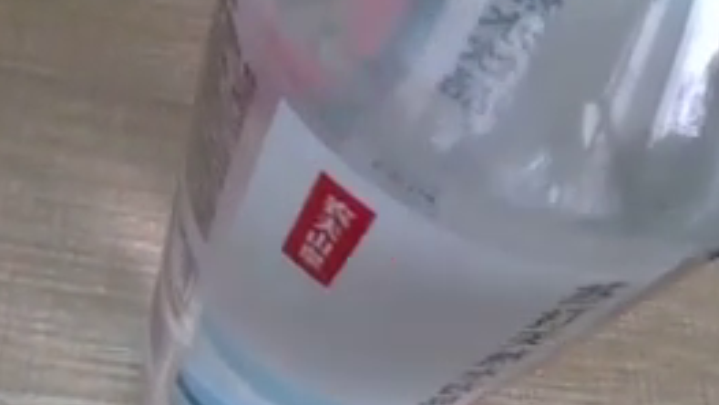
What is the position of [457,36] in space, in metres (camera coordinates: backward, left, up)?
(-0.069, -0.007, 0.013)

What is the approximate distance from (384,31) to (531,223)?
19mm

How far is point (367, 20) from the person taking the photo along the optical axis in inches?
2.82

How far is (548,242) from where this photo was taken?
76mm

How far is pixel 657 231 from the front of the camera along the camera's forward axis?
7.7 cm

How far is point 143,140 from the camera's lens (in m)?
0.24

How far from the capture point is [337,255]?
0.09 meters

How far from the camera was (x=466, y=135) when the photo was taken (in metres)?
0.07

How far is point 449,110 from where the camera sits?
72 mm

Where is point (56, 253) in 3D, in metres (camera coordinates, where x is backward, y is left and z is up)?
(-0.217, 0.076, -0.013)

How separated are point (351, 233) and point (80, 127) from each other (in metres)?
0.17

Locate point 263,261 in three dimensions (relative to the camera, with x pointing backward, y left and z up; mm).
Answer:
(-96, 10, -6)

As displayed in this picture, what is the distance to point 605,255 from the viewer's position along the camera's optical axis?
7.7 centimetres

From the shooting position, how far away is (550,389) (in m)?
0.24
